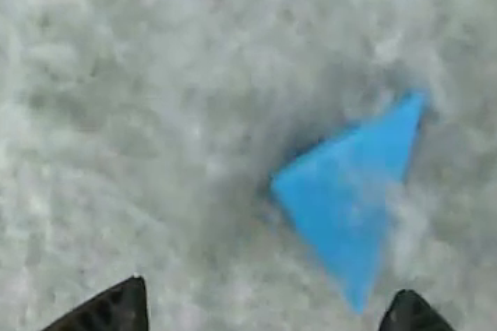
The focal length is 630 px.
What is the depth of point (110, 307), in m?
0.117
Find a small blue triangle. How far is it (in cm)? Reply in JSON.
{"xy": [352, 193], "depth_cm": 13.1}
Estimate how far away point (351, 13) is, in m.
0.121
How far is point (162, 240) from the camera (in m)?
0.141
